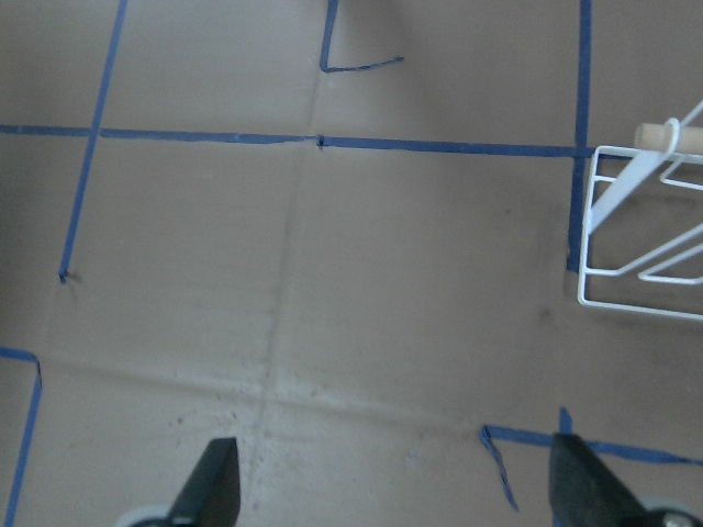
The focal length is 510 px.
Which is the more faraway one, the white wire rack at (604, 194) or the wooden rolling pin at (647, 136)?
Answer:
The white wire rack.
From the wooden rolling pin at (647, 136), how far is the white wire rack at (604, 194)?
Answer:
About 11.0 centimeters.
